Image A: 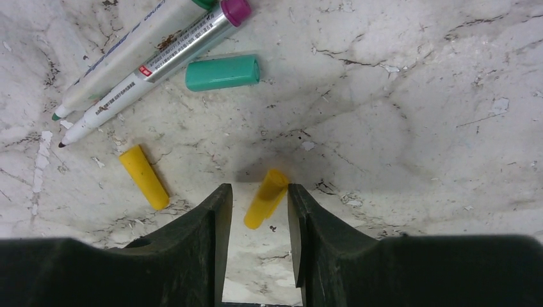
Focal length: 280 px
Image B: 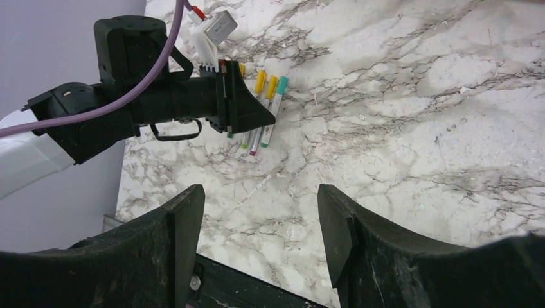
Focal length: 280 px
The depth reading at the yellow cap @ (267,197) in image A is 15.3 centimeters.
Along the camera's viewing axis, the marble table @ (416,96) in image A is 11.8 centimeters out.
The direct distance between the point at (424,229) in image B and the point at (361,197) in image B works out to 8.5 centimeters.
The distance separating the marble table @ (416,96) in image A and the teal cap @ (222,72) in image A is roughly 8.3 centimeters.
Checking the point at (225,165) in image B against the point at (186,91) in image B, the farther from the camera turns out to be the point at (225,165) in image B.
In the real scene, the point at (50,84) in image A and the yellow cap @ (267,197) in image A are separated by 12.6 centimeters, point to point.
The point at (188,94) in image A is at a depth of 13.3 centimeters.
